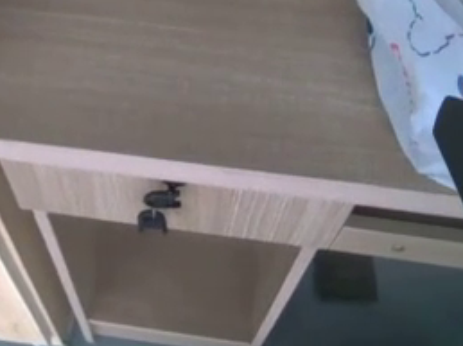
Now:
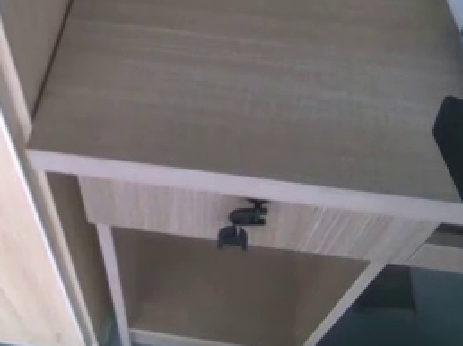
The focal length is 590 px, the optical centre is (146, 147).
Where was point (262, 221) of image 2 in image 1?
[178, 204]
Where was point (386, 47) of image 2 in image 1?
[303, 33]
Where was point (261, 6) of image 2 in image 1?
out of view
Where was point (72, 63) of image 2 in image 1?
out of view
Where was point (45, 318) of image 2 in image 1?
out of view
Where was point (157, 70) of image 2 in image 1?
[74, 56]
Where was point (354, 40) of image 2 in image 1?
[272, 26]
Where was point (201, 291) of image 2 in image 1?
[161, 282]
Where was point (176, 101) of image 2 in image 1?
[90, 85]
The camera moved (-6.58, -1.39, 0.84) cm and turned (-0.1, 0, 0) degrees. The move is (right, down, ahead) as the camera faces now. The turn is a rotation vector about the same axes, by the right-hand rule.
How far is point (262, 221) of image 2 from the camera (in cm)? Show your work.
Match in image 1: (178, 204)
Lens distortion: small
Without the rotation = (178, 204) rotated by (0.1, 0, 0) degrees = (178, 203)
Parallax in x = 178 − 262 = -84 px
Pixels from centre = 178 − 146 = 32 px
Depth = (focal length × move right − pixels from centre × move ahead) ÷ parallax = (590 × (-6.58) − 32 × 0.84) ÷ (-84) = (-3882.2 − 26.88) ÷ (-84) = -3909.08 ÷ (-84) = 46.5 cm
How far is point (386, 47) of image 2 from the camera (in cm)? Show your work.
Match in image 1: (303, 33)
Lens distortion: small
Without the rotation = (303, 33) rotated by (0.1, 0, 0) degrees = (303, 32)
Parallax in x = 303 − 386 = -83 px
Pixels from centre = 303 − 146 = 157 px
Depth = (focal length × move right − pixels from centre × move ahead) ÷ parallax = (590 × (-6.58) − 157 × 0.84) ÷ (-83) = (-3882.2 − 131.88) ÷ (-83) = -4014.08 ÷ (-83) = 48.4 cm
